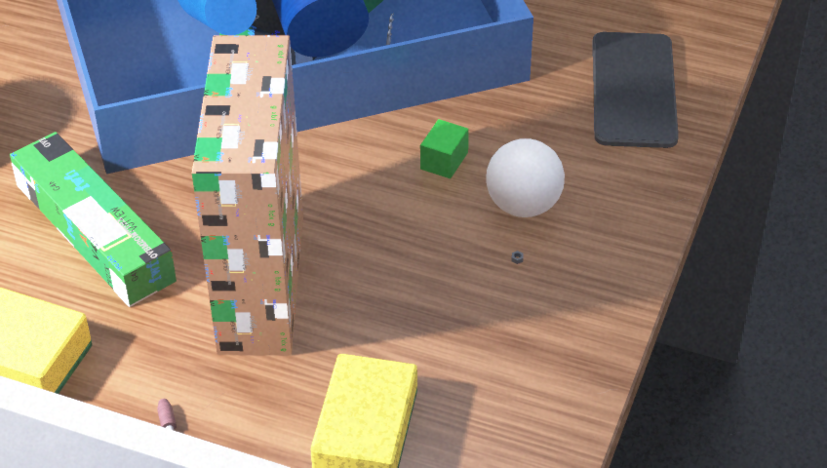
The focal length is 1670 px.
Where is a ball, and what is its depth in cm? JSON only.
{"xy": [525, 177], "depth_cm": 138.7}
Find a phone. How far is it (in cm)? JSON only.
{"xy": [634, 90], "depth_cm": 153.7}
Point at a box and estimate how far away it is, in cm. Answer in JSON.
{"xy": [250, 194], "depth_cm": 120.0}
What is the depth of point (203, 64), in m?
1.57
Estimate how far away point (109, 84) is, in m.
1.55
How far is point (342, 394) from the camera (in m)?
1.26
